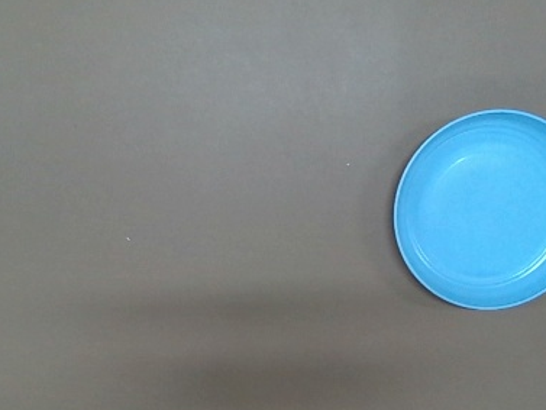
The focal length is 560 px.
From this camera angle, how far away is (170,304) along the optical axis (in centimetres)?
58.5

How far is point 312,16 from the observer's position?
565mm

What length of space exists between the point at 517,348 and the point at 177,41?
0.47 m

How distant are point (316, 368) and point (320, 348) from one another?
0.02m

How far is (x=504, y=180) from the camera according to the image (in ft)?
1.87

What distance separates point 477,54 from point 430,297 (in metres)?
0.25

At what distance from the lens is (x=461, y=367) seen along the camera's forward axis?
1.931 feet

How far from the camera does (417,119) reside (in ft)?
1.88

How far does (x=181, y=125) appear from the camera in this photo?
572mm

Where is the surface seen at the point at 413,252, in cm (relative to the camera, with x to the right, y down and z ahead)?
(14.2, 4.9, 56.7)

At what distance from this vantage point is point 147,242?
580 mm

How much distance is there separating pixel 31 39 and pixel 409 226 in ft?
1.37

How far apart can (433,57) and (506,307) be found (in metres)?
0.27

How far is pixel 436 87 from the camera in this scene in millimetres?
569

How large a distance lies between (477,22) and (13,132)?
471 mm

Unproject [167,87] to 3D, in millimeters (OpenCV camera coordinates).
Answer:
(-105, -114, 570)

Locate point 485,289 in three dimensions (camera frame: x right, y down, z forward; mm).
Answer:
(219, 87, 571)

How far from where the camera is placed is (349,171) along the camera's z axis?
1.887 feet
